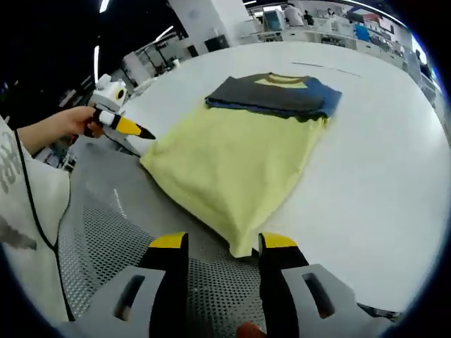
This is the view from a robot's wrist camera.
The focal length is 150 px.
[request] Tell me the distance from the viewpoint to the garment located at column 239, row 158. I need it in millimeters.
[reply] About 219 mm from the camera.
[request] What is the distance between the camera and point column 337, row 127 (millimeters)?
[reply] 192 mm or so.
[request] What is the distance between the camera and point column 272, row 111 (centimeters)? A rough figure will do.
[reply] Somewhere near 26 cm.
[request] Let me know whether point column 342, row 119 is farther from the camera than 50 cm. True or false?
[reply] False.
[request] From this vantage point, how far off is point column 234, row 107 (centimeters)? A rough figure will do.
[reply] That's 31 cm.
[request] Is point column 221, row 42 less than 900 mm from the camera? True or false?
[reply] False.
